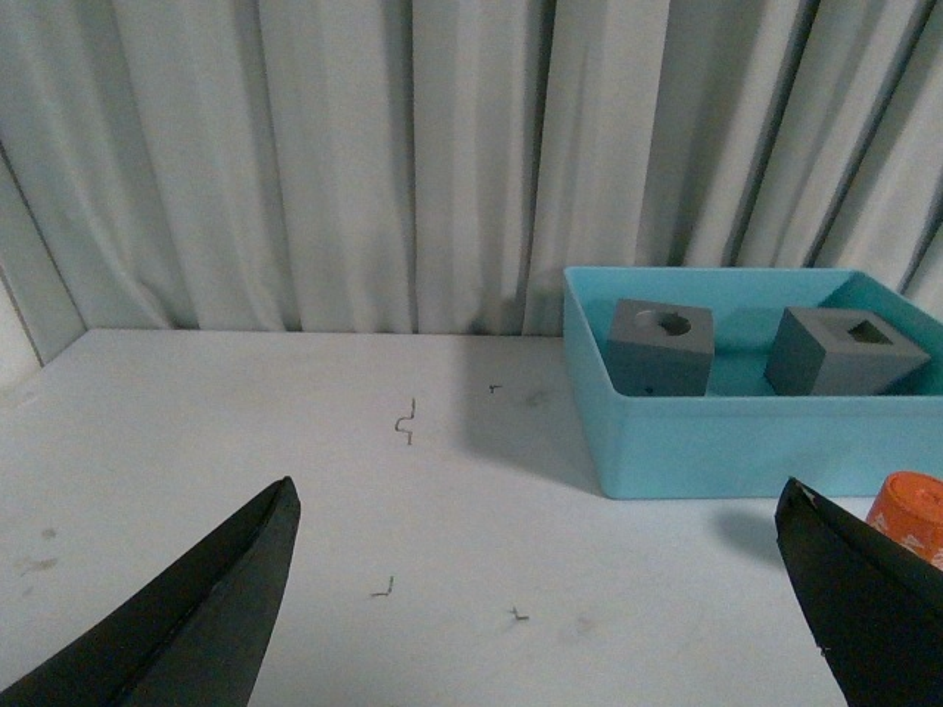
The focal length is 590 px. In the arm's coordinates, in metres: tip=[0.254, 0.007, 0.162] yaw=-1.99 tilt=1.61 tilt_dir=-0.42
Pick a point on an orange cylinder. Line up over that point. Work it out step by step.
Orange cylinder: pixel (905, 511)
Going straight down, the gripper lands: below the picture
Gap right in the picture ≈ 0.256 m
Gap up in the picture ≈ 0.183 m
Picture right, in the arm's axes = (cos(yaw), sin(yaw)) = (cos(-1.99), sin(-1.99)) = (-0.407, -0.913)
Picture up, in the arm's axes = (-sin(yaw), cos(yaw)) = (0.913, -0.407)
Move = gap right × picture right + gap up × picture up = 0.256 × (-0.407, -0.913) + 0.183 × (0.913, -0.407) = (0.063, -0.308) m
Target = tip + move = (0.254, 0.007) + (0.063, -0.308) = (0.317, -0.301) m
Distance to move = √(0.063² + (-0.308)²) = 0.314 m
Lined up already (within 0.02 m)? 0.314 ≥ 0.02, so no
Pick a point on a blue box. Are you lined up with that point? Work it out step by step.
Blue box: pixel (653, 460)
Going straight down, the gripper lands: below the picture
Gap right in the picture ≈ 0.135 m
Gap up in the picture ≈ 0.268 m
Picture right, in the arm's axes = (cos(yaw), sin(yaw)) = (cos(-1.99), sin(-1.99)) = (-0.407, -0.913)
Picture up, in the arm's axes = (-sin(yaw), cos(yaw)) = (0.913, -0.407)
Move = gap right × picture right + gap up × picture up = 0.135 × (-0.407, -0.913) + 0.268 × (0.913, -0.407) = (0.190, -0.232) m
Target = tip + move = (0.254, 0.007) + (0.190, -0.232) = (0.444, -0.225) m
Distance to move = √(0.190² + (-0.232)²) = 0.300 m
Lined up (within 0.02 m)? 0.300 ≥ 0.02, so no
